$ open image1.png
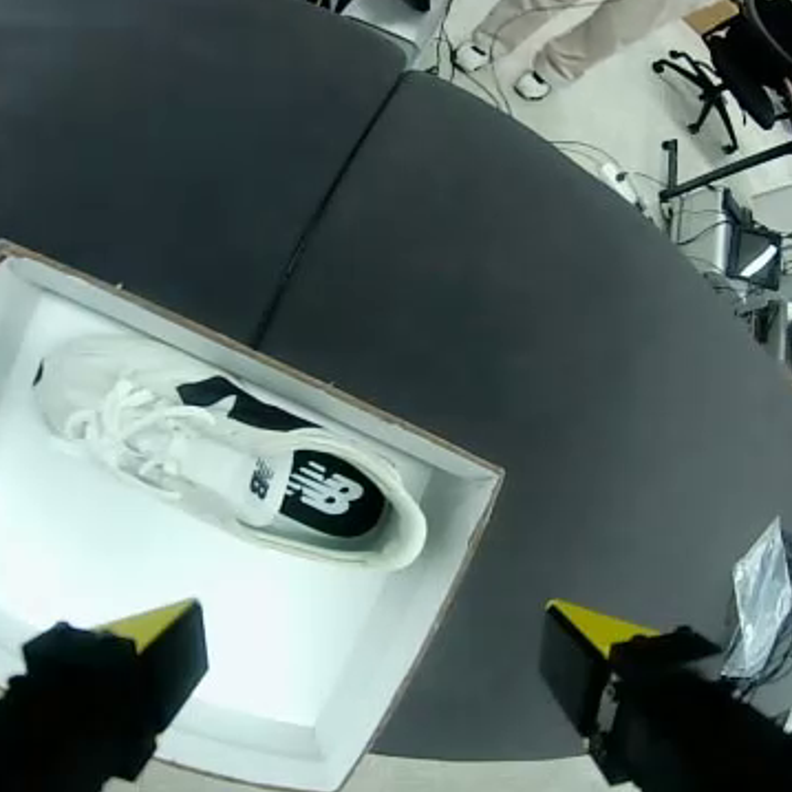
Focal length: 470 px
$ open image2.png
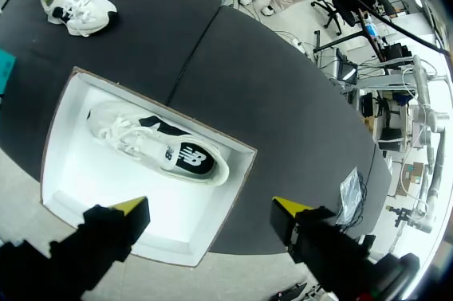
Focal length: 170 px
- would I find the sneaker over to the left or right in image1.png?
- Left.
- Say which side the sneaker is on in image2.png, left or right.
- Left.
